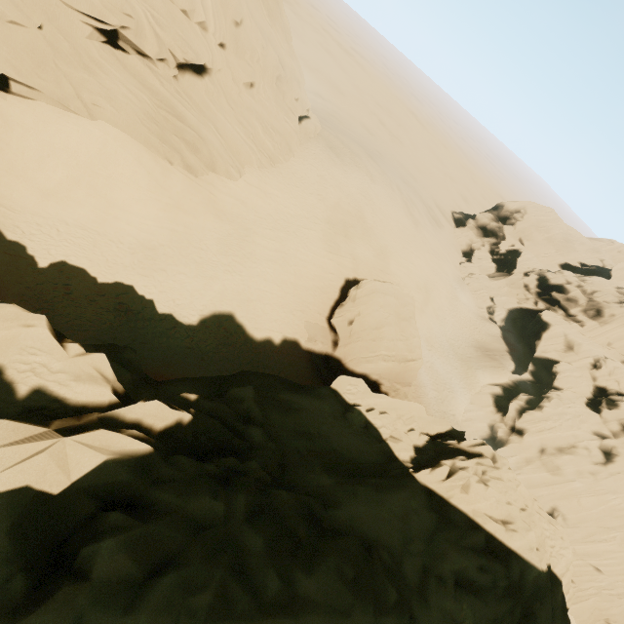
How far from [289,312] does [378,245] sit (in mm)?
16599

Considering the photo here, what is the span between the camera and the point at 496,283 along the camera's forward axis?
5522 centimetres

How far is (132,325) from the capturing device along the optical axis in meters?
18.7

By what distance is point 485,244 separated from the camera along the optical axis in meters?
67.8

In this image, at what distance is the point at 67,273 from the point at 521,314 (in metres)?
59.5

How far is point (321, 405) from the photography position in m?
14.0

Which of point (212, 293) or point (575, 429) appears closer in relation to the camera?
point (212, 293)

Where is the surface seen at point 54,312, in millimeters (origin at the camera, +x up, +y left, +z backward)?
(-26, 13651, -16516)

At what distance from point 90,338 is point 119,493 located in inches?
579

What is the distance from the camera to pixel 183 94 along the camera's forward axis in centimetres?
2242

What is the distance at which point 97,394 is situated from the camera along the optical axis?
6.50 metres

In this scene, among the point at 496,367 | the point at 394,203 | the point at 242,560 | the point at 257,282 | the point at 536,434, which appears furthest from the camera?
the point at 394,203

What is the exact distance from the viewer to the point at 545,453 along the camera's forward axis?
2922 cm

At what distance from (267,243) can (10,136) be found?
16.2m

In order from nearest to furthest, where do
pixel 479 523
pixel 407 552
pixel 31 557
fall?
pixel 31 557 < pixel 407 552 < pixel 479 523

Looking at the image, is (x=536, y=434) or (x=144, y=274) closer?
(x=144, y=274)

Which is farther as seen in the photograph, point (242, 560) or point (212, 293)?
point (212, 293)

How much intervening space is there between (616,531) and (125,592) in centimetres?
3743

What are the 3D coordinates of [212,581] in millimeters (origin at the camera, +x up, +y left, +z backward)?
(-4621, 1713, -5348)

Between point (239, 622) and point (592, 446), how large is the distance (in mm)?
37697

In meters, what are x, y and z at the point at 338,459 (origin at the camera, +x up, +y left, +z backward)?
(-5.89, -1.07, -12.45)

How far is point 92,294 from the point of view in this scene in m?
18.1

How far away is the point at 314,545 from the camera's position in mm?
8055
